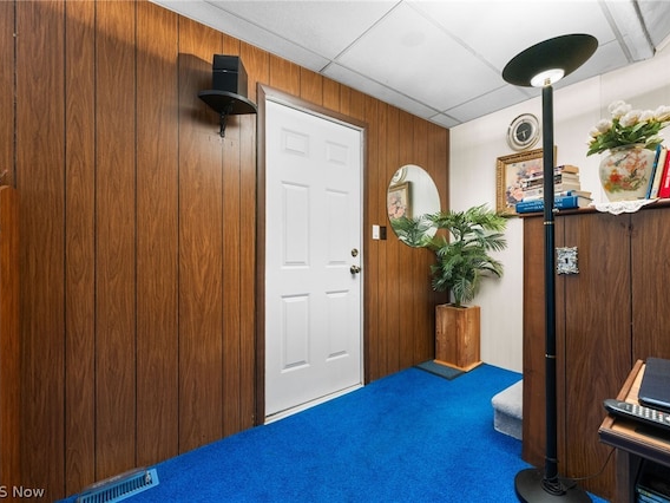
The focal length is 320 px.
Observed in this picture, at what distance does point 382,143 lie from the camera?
2.71 m

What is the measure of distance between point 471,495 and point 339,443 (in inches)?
28.4

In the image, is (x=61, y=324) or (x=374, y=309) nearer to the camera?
(x=61, y=324)

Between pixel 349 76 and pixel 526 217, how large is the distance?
1610 mm

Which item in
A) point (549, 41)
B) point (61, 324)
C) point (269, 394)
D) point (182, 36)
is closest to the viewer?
point (549, 41)

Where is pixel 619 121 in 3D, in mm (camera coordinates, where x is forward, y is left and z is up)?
(1252, -1173, 536)

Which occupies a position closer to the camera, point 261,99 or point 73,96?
point 73,96

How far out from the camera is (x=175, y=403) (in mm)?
1760

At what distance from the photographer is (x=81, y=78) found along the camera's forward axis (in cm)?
154

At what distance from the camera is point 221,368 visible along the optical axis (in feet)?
6.25

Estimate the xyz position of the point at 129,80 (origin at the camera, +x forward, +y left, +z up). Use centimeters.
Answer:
(164, 101, 85)

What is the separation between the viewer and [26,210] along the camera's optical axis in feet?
4.71

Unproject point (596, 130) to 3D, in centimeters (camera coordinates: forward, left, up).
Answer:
(133, -114, 53)

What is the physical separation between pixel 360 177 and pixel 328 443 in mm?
1857

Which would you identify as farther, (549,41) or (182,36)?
(182,36)

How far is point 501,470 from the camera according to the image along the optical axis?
60.4 inches

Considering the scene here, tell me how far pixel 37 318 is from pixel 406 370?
8.19 feet

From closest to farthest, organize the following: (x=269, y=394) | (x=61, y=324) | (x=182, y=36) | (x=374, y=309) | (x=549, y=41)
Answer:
(x=549, y=41) < (x=61, y=324) < (x=182, y=36) < (x=269, y=394) < (x=374, y=309)

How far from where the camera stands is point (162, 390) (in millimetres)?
1725

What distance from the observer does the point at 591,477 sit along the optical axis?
1348mm

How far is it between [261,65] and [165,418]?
2.13m

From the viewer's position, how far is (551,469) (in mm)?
1337

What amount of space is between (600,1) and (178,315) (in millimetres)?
2777
